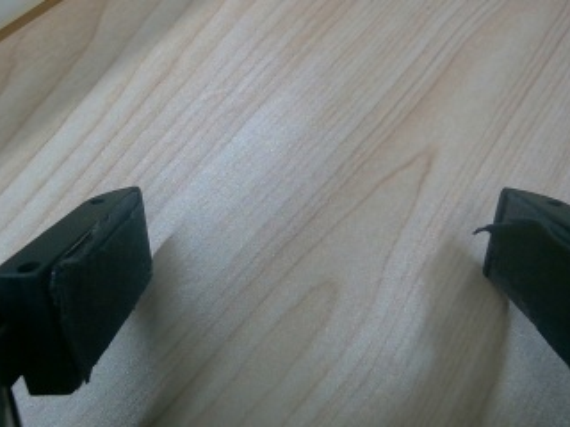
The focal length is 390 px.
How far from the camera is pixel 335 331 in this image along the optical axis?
0.303ft

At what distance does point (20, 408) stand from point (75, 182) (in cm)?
5.7

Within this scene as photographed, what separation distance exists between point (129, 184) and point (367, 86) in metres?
0.078

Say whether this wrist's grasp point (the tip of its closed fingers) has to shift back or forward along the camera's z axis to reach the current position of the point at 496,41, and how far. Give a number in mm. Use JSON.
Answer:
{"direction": "forward", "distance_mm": 19}

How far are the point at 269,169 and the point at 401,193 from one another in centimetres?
3.7

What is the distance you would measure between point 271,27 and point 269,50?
0.43 inches

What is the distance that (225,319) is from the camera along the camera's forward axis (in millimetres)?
94

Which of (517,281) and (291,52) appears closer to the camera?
(517,281)

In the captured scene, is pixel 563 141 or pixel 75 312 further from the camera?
pixel 563 141

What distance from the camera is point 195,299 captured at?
9.6 cm

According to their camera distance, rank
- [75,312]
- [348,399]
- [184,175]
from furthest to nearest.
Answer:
[184,175] > [348,399] > [75,312]

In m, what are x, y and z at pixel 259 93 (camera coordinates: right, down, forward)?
(-0.008, -0.038, 0.122)

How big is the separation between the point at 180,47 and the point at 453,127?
0.302 ft

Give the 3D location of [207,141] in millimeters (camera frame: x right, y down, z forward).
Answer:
(-23, -21, 115)

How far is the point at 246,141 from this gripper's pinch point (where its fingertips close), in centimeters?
3.2

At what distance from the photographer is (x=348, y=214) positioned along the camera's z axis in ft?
0.344

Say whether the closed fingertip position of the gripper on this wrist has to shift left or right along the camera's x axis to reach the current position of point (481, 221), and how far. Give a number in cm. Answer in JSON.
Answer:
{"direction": "right", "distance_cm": 4.2}

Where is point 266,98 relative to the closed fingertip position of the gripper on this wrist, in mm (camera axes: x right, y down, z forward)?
(-17, -38, 9)

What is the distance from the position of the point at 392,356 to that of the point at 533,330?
0.116 feet

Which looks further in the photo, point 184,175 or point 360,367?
point 184,175

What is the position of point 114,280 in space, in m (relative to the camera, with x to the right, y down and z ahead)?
(-0.033, 0.013, 0.074)

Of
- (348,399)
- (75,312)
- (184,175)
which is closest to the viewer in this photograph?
(75,312)

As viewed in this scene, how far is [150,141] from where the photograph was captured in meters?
0.115

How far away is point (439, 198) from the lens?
0.106 metres

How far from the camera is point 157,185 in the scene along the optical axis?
0.357ft

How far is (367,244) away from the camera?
0.101 m

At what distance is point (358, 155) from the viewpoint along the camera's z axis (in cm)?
11.2
